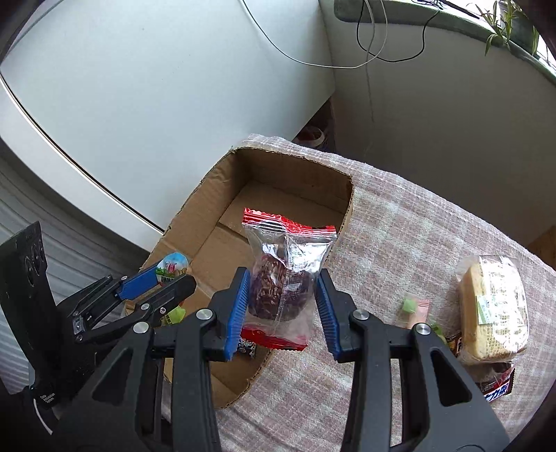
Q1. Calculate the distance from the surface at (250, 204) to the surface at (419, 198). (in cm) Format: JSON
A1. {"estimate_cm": 21.8}

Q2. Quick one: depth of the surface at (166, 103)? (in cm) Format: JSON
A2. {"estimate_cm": 23.1}

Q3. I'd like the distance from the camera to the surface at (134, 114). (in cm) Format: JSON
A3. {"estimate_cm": 20.1}

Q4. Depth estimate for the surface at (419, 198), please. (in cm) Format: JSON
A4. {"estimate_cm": 22.2}

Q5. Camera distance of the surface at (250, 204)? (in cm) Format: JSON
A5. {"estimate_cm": 28.0}

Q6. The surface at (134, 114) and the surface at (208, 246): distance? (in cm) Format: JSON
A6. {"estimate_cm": 20.3}

